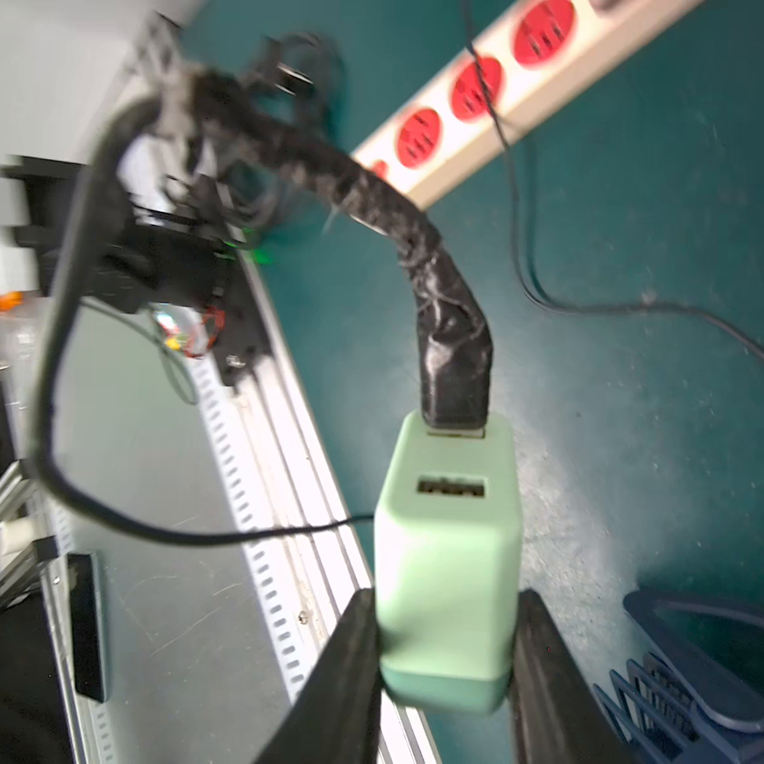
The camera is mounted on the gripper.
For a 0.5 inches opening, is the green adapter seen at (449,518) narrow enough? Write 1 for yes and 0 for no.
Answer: 0
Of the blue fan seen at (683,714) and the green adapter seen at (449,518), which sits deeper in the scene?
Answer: The blue fan.
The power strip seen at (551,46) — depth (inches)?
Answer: 9.5 inches.
